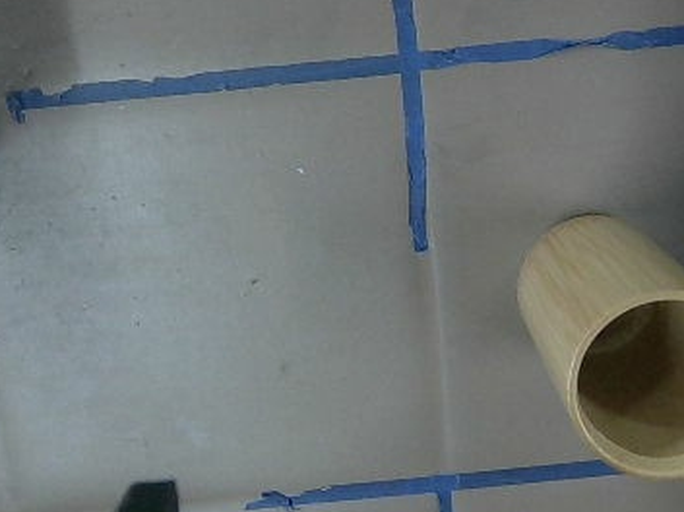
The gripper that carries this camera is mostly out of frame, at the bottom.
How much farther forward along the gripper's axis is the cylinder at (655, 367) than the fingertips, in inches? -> 11.3 inches
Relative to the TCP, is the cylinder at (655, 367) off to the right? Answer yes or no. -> yes
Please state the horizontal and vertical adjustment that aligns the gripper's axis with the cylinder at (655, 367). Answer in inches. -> right by 4.9 inches, down by 2.6 inches
